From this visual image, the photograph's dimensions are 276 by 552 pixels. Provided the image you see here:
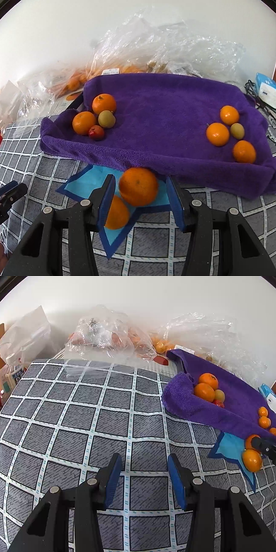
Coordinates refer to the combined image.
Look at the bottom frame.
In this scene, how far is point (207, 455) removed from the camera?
0.467 feet

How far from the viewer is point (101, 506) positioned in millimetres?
58

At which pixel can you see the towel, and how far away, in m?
(232,401), 0.244 m

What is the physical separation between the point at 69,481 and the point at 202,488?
10.8cm

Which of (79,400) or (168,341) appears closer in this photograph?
(79,400)

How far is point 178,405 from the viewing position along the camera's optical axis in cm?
16.8

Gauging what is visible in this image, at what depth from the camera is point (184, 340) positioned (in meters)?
0.329

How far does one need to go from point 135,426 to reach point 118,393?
5.8cm

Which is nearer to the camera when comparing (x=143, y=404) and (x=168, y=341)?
(x=143, y=404)

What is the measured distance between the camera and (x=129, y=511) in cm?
8.8

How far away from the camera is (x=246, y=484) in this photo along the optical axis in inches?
4.60

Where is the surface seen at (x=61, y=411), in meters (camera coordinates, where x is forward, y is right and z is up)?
(0.143, -0.096, 0.004)

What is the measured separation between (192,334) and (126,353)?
246 mm

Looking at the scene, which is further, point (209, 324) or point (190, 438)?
point (209, 324)

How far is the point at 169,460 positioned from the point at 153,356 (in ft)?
0.571

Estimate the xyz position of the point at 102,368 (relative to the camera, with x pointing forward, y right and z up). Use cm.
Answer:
(20.6, -6.1, 7.7)

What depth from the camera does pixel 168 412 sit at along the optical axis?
0.577 feet

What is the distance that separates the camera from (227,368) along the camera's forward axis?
0.314 m
